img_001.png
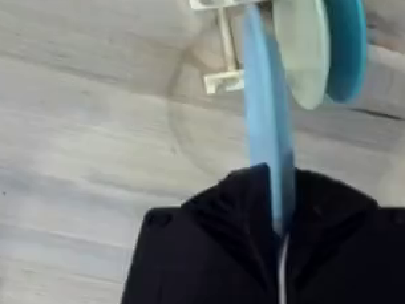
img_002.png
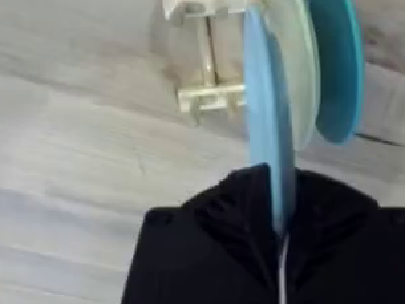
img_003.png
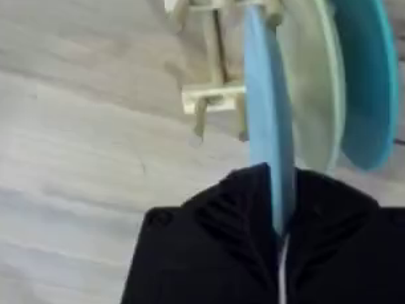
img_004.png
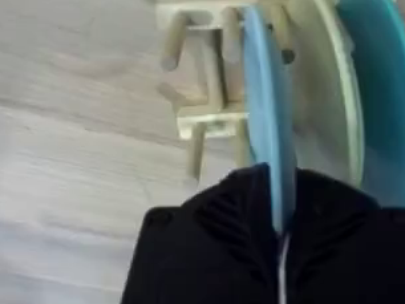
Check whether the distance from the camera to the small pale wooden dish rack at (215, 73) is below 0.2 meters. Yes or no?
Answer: no
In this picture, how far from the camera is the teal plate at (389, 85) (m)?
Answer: 0.190 meters
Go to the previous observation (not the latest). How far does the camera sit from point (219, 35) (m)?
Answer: 0.314 meters
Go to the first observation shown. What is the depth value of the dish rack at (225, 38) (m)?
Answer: 0.410 meters
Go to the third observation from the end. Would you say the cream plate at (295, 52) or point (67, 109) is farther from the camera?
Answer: point (67, 109)
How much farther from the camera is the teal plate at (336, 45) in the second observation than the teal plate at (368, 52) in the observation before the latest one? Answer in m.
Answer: 0.049 meters
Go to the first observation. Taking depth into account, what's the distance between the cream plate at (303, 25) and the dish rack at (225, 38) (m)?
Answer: 0.093 meters
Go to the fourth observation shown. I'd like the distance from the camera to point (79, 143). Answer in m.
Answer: 0.323 meters
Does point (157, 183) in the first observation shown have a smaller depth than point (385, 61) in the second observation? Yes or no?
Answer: no
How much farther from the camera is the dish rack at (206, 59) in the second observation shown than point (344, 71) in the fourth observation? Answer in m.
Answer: 0.173 meters
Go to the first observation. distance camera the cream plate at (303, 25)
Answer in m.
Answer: 0.333 meters
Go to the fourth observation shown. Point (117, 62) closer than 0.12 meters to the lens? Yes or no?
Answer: no
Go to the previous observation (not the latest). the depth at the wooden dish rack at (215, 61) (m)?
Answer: 0.320 meters
